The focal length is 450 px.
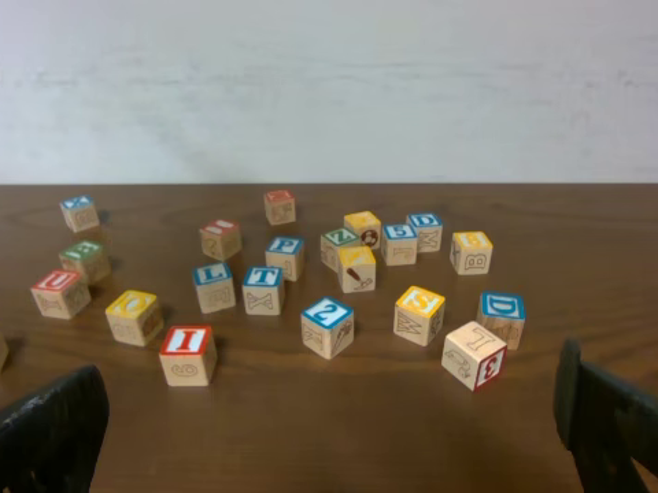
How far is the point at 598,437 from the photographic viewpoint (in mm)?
84

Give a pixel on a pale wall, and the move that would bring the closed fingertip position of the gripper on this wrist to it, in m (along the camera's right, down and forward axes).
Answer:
(332,82), offset (0.005, -0.241, 0.465)

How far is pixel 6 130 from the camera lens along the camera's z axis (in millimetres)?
603

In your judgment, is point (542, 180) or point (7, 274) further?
point (542, 180)

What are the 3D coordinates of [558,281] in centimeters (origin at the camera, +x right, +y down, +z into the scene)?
(21.8, 3.3, 42.1)

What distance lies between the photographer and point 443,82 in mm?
556

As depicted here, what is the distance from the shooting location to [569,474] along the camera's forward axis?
257 millimetres

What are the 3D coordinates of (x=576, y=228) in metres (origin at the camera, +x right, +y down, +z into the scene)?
(0.285, -0.021, 0.510)

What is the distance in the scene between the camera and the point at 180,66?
0.554 m

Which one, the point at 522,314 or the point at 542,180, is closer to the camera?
the point at 522,314

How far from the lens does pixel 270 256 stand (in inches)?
16.37

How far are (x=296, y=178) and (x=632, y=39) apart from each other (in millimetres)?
447

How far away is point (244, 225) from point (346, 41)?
0.253 metres

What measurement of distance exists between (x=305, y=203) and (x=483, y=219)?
220 millimetres

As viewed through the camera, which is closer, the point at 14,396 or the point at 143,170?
the point at 14,396

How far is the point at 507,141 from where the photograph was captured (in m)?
0.592

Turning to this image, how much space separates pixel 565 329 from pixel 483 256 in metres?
0.096

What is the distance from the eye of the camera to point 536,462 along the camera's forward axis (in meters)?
0.264
